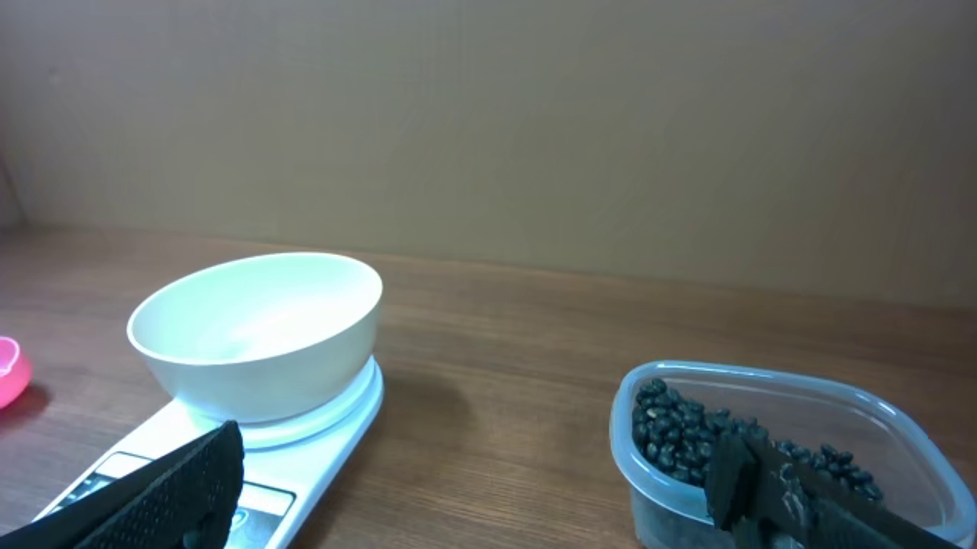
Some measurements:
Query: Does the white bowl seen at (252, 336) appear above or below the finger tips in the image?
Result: In the image, the white bowl seen at (252, 336) is above the finger tips.
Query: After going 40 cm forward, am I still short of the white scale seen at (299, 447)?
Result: Nope.
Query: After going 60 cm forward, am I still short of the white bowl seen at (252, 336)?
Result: Nope.
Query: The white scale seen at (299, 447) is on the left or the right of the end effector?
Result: That's left.
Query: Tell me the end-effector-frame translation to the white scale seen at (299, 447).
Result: Go 12.1 cm to the left, 16.6 cm down and 17.3 cm forward.
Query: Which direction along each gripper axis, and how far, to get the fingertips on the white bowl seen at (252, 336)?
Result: Using the gripper's own axes, the move from the fingertips to the white bowl seen at (252, 336) is 19.0 cm to the left, 14.2 cm down and 27.1 cm forward.
